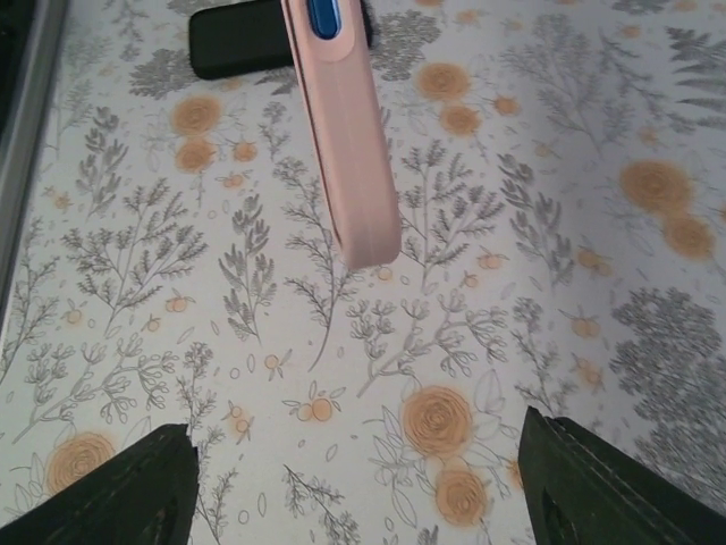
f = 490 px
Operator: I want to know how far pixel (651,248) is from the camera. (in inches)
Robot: Looks like 12.3 in.
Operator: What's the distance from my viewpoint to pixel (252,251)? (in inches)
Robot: Roughly 12.9 in from the viewpoint.
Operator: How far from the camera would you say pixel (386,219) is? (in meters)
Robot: I'd say 0.091 m.
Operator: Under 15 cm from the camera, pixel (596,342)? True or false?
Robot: false
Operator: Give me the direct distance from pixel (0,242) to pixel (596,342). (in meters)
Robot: 0.404 m or so.
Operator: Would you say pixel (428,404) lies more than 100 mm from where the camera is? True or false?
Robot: true
